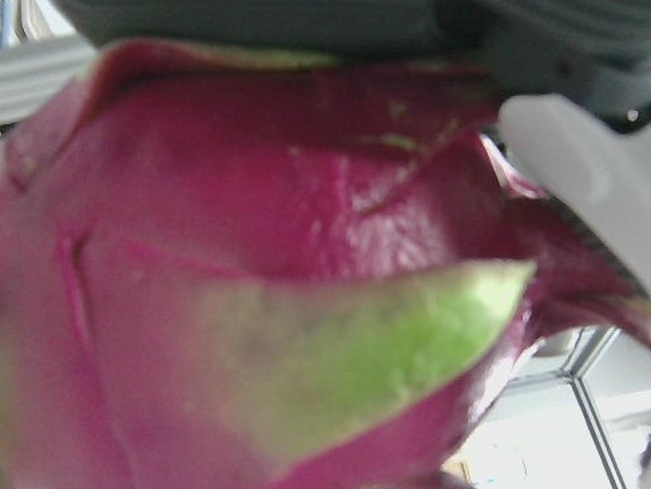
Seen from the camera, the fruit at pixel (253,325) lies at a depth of 9 centimetres.
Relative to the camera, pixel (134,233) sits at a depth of 9 centimetres.
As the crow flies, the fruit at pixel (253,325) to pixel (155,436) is 2 centimetres.
